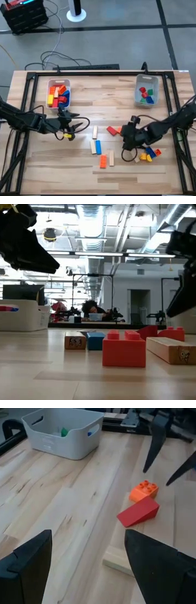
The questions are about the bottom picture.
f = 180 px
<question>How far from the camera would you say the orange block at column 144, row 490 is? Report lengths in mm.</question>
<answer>337mm</answer>
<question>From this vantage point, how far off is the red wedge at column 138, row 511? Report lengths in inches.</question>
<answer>12.0in</answer>
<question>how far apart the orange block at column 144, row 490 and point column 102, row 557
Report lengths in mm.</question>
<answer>151mm</answer>
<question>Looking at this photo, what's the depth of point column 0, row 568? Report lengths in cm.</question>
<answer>5.7cm</answer>
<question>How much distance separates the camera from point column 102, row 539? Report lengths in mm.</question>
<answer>277mm</answer>
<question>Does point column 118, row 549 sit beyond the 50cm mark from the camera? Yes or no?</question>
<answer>no</answer>
